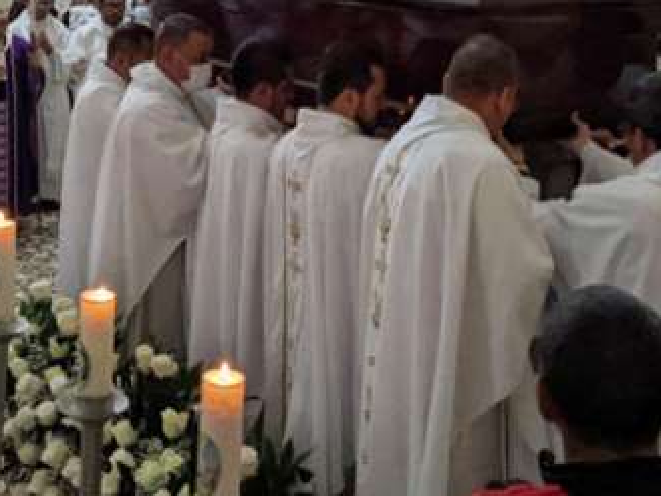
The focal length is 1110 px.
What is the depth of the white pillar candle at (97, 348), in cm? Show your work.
Endpoints: (98, 286), (97, 397)
True size ≈ 19.7 cm
Size in the image = √((98 - 97)² + (397 - 286)²) = 111 px
Depth = focal length · true size / size in the image = 1110 · 19.7 / 111 = 197.0 cm
